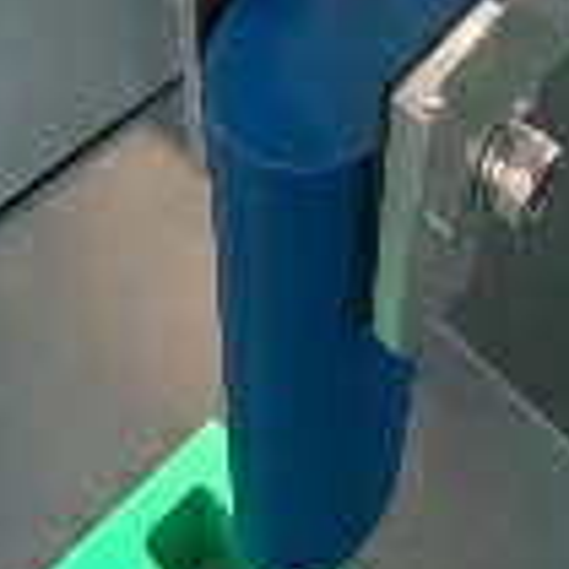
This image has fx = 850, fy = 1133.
What's the range from the camera to the point at [284, 349] (m)? Format: JSON
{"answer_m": 0.140}
Could you estimate how far the point at [268, 468] is from the camera (m)? Format: JSON
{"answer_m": 0.162}
At what distance from the camera does the point at [46, 544] appear (m)? Format: JSON
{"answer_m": 0.412}
Check which of the point at [441, 544] and the point at [35, 214] is farther from the camera. Format: JSON
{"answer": "point at [35, 214]"}
how far is the point at [414, 230] from the point at [143, 214] in real life
[m] Format: JSON
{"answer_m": 0.428}
The point at [414, 230] or the point at [143, 214], farther from camera? Format: JSON
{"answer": "point at [143, 214]"}
